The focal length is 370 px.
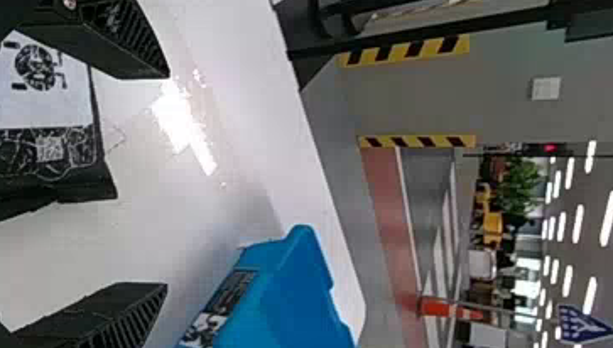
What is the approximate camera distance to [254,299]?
1.051 feet

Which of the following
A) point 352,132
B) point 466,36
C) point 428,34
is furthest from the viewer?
point 352,132

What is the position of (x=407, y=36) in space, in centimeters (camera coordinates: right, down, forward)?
(38.6, -52.6, 140.6)

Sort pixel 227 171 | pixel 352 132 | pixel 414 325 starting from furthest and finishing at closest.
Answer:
pixel 414 325
pixel 352 132
pixel 227 171

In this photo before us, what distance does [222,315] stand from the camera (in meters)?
0.31

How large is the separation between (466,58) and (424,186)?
122.19 inches

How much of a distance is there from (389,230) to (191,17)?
343.7 cm

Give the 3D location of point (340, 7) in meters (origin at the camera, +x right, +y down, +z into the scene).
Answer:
(0.204, -1.009, 2.229)

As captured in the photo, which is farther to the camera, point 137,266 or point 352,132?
point 352,132

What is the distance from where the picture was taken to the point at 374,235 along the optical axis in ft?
10.46

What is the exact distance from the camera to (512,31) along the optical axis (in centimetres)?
192.5

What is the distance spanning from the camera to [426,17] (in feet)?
8.18

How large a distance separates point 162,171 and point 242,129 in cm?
12.0

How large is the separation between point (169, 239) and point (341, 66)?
2264 mm

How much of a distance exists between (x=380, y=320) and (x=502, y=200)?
7462 mm

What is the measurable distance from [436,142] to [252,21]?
2.27m

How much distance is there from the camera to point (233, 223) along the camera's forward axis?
402mm

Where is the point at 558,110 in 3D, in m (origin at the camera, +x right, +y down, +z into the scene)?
(1.413, -0.356, 2.064)

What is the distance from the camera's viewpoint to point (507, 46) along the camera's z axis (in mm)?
1973

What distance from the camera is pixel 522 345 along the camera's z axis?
7.08 meters

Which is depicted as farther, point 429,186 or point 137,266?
point 429,186

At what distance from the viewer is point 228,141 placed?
0.40 m

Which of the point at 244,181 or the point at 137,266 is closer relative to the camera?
the point at 137,266
